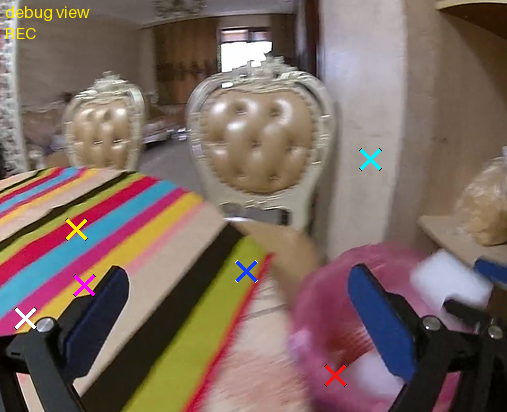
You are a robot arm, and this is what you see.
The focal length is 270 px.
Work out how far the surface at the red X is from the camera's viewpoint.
about 6.5 in
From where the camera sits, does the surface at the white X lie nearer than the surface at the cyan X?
yes
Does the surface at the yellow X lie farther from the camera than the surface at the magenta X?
yes
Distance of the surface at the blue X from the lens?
about 13.0 in
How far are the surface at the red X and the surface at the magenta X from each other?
about 11.9 in
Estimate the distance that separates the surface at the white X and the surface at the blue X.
about 11.6 in
